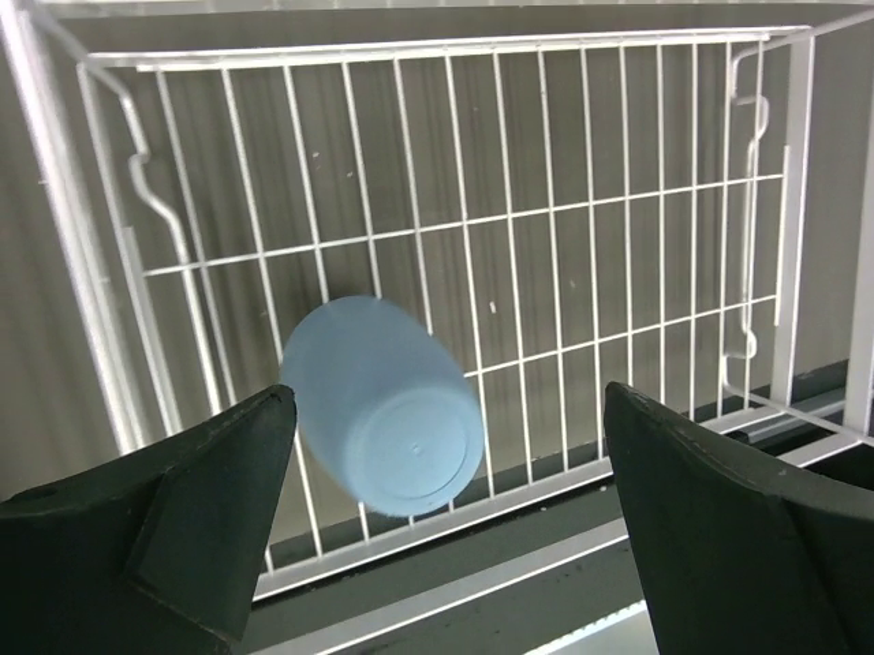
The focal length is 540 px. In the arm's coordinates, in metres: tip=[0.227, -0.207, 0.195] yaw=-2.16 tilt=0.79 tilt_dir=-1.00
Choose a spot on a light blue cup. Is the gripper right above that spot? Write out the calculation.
Light blue cup: pixel (387, 403)
Spot straight below the gripper: (410, 370)
Offset right in the picture ≈ -0.010 m
Offset up in the picture ≈ -0.009 m
Picture right, in the arm's axes = (cos(yaw), sin(yaw)) = (cos(-2.16), sin(-2.16)) = (-0.556, -0.831)
Picture up, in the arm's axes = (-sin(yaw), cos(yaw)) = (0.831, -0.556)
Move = offset right × picture right + offset up × picture up = -0.010 × (-0.556, -0.831) + (-0.009) × (0.831, -0.556) = (-0.002, 0.013) m
New position = tip + move = (0.227, -0.207) + (-0.002, 0.013) = (0.225, -0.194) m
Distance to move = √((-0.002)² + 0.013²) = 0.013 m
Lined up (within 0.02 m)? 0.013 < 0.02, so yes
